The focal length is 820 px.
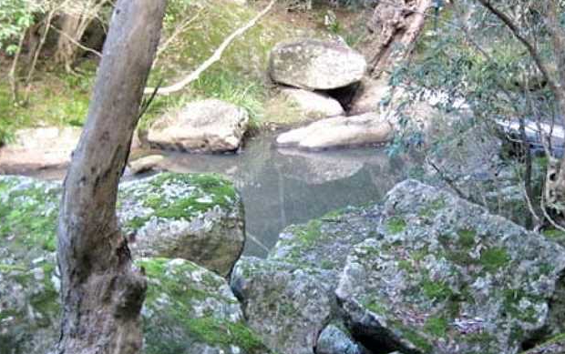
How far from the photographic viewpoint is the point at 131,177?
50.4 feet

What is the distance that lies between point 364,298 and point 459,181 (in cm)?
486

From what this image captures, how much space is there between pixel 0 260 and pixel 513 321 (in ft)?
11.0

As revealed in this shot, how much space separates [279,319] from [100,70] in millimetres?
3235

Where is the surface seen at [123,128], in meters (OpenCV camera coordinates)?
(-0.59, -0.18, 3.09)

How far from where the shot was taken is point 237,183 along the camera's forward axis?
50.7ft

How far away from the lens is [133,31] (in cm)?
308

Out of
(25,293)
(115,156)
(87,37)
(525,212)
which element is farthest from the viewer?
(87,37)

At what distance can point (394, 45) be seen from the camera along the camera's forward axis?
20372 millimetres

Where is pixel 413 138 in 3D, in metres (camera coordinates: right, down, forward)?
(1.58, -0.46, 9.89)

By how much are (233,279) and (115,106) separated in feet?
10.3

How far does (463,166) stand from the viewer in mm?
10469

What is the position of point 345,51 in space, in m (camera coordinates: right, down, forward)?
(1.65, -3.28, 21.44)

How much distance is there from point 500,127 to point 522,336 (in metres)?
4.89

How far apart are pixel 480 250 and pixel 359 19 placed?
64.4ft

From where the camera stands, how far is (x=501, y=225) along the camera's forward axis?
6.02 m

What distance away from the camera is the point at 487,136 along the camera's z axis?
1006 cm

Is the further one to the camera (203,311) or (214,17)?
(214,17)

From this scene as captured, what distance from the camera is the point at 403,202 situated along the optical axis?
671 cm

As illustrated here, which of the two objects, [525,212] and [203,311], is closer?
[203,311]

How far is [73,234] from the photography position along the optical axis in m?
3.12

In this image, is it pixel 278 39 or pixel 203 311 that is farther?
pixel 278 39

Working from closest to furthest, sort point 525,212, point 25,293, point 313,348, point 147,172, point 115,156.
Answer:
point 115,156
point 25,293
point 313,348
point 525,212
point 147,172
